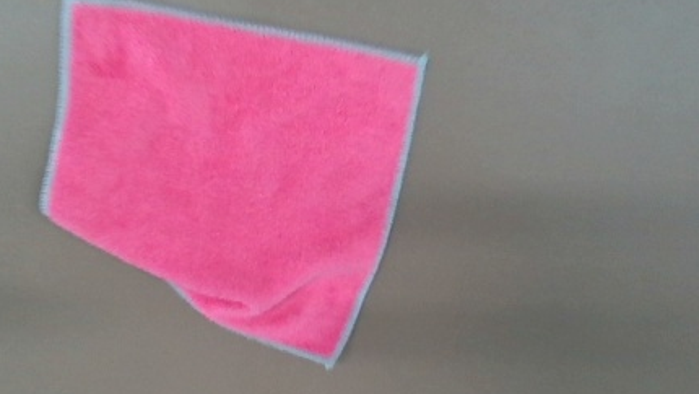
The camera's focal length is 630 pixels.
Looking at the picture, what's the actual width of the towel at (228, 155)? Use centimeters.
24.3 centimeters or so.

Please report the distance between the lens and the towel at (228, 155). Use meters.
The towel at (228, 155) sits about 0.436 meters away.

